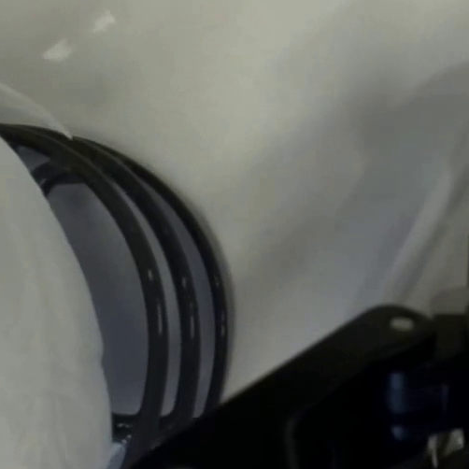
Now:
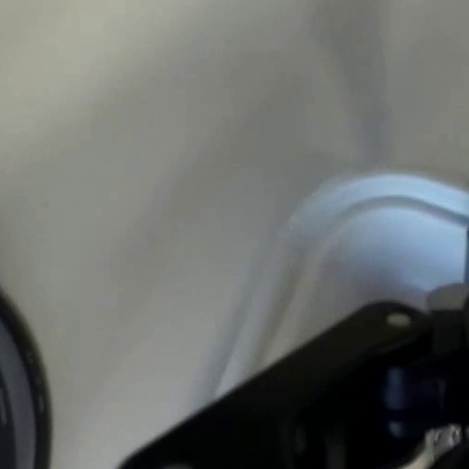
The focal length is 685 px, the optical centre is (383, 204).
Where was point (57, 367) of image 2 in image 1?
[240, 290]
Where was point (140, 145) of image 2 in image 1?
[333, 90]
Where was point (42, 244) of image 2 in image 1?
[235, 175]
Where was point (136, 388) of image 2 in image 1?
[314, 317]
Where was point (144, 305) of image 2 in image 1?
[326, 239]
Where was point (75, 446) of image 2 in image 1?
[251, 366]
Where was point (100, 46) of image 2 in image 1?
out of view
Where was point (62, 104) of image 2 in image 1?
[263, 48]
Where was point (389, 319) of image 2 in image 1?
on the gripper
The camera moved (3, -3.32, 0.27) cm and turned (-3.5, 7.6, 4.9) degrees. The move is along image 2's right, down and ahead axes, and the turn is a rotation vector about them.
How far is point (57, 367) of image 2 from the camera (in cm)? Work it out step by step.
In image 1: (240, 290)
Lens distortion: small
With the camera's turn undone = (240, 290) rotated by (3.5, -7.6, -4.9) degrees = (150, 266)
Disparity in y = 266 - 367 = -101 px
Pixels from centre = 266 - 204 = 62 px
Depth = (focal length * move down - pixels from centre * move ahead) / disparity = (685 * (-3.32) - 62 * 0.27) / (-101) = (-2274.2 - 16.74) / (-101) = -2290.94 / (-101) = 22.7 cm
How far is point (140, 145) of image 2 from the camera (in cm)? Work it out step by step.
In image 1: (333, 90)
Lens distortion: small
With the camera's turn undone = (333, 90) rotated by (3.5, -7.6, -4.9) degrees = (227, 53)
Disparity in y = 53 - 145 = -92 px
Pixels from centre = 53 - 204 = -151 px
Depth = (focal length * move down - pixels from centre * move ahead) / disparity = (685 * (-3.32) - (-151) * 0.27) / (-92) = (-2274.2 - (-40.77)) / (-92) = -2233.43 / (-92) = 24.3 cm
